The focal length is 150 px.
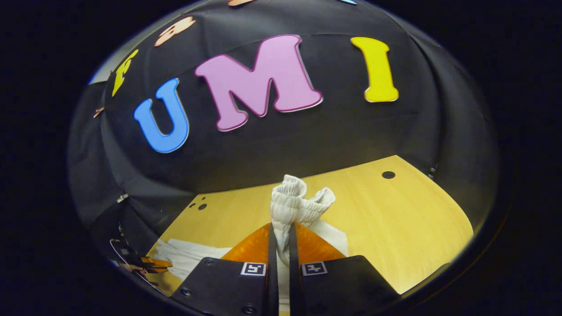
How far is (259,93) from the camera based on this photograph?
401 mm

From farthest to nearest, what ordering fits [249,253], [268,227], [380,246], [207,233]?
[207,233], [380,246], [268,227], [249,253]

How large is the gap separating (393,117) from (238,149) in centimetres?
62.9

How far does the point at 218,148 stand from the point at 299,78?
1.328 feet

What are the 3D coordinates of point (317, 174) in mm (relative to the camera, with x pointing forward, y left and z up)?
(596, -154, -81)

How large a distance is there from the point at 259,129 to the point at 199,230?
1.650ft

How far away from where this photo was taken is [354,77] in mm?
359

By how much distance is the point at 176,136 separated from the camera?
48.5cm

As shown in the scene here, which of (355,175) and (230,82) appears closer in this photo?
(230,82)

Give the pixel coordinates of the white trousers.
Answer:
(190, 256)

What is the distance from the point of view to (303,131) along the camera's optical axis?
476mm

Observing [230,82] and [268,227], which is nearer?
[268,227]

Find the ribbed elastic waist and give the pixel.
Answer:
[291,201]

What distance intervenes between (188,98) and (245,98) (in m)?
0.23

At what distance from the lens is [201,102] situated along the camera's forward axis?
42.0cm

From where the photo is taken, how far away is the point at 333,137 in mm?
486

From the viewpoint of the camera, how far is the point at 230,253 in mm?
74

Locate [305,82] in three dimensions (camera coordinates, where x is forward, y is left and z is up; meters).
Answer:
(0.379, -0.073, 0.261)

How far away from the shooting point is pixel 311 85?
1.263ft
